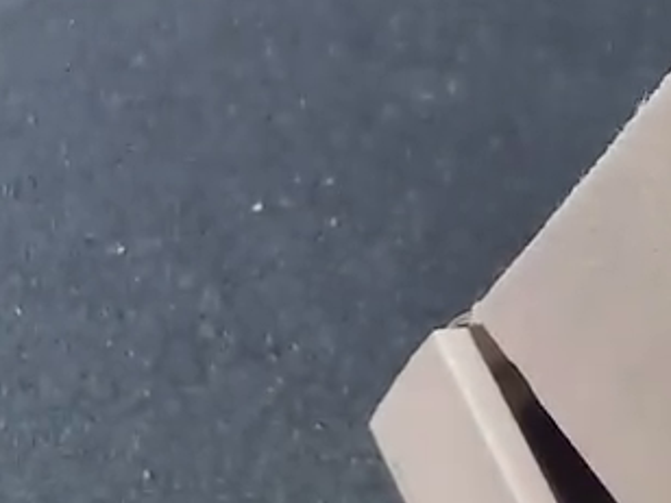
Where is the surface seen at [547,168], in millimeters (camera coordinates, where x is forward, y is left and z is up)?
(305, -54, 21)

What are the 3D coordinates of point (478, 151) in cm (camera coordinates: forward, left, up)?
(30.4, -3.6, 2.5)

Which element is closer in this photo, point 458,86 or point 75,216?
point 75,216

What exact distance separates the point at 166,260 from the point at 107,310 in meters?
0.019

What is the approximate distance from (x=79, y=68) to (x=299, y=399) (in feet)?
0.331

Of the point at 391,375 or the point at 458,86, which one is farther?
the point at 458,86

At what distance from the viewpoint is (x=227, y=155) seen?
0.296m

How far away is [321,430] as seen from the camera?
10.89 inches

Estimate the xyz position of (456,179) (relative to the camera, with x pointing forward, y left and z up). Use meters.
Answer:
(0.301, -0.030, 0.018)

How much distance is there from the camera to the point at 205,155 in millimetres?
295

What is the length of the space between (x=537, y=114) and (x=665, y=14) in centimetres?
5.3

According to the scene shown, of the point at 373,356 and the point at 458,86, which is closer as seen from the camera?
the point at 373,356

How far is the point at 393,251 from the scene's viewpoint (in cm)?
29.3

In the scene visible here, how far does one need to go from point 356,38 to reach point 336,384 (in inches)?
3.62

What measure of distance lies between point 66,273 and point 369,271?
7.3 cm

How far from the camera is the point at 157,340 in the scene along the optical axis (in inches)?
10.98

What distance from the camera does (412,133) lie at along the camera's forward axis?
30.4cm

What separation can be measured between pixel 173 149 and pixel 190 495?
8.6 centimetres

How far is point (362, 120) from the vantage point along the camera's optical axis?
30.3cm

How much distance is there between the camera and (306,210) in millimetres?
294

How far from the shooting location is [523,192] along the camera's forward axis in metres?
0.302
